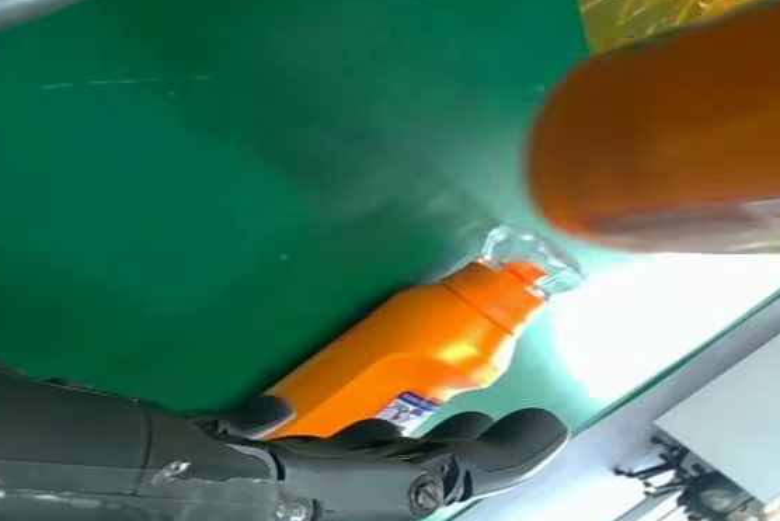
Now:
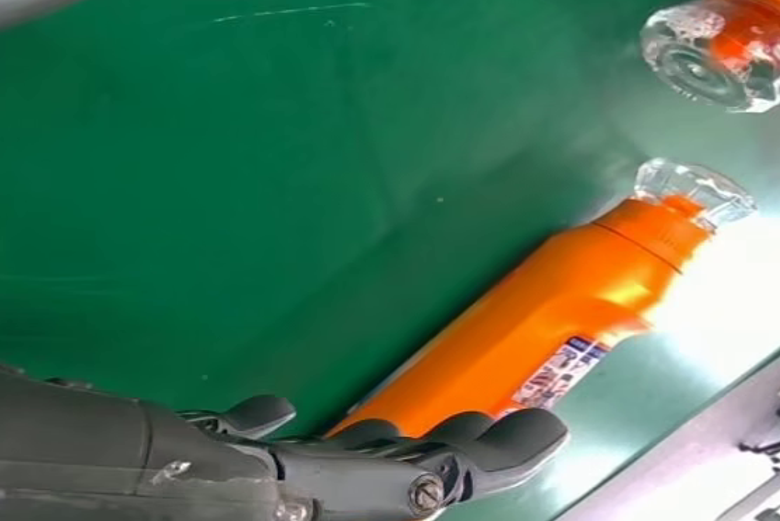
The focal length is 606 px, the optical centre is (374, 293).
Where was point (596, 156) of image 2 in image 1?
[447, 219]
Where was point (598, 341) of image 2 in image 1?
[431, 396]
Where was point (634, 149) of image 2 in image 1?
[485, 214]
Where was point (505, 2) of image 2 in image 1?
[349, 79]
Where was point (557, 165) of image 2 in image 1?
[407, 226]
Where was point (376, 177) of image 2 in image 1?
[216, 232]
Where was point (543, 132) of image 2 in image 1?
[392, 196]
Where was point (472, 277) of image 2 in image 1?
[320, 325]
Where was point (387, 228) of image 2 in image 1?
[229, 279]
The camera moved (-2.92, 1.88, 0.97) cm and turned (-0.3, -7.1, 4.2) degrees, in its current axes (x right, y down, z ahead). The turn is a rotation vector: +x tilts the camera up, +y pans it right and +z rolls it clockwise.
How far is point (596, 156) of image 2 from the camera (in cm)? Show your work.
In image 1: (447, 219)
Lens distortion: small
Without the rotation = (447, 219) rotated by (0.3, 7.1, -4.2) degrees = (519, 206)
Shift in x = 519 - 596 = -77 px
Pixels from centre = 519 - 374 = 145 px
Depth = (focal length * move right - pixels from centre * move ahead) / shift = (606 * (-2.92) - 145 * 0.97) / (-77) = (-1769.52 - 140.65) / (-77) = -1910.17 / (-77) = 24.8 cm
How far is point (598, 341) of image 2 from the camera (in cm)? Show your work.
In image 1: (431, 396)
Lens distortion: small
Without the rotation = (431, 396) rotated by (0.3, 7.1, -4.2) degrees = (515, 387)
Shift in x = 515 - 598 = -83 px
Pixels from centre = 515 - 374 = 141 px
Depth = (focal length * move right - pixels from centre * move ahead) / shift = (606 * (-2.92) - 141 * 0.97) / (-83) = (-1769.52 - 136.77) / (-83) = -1906.29 / (-83) = 23.0 cm
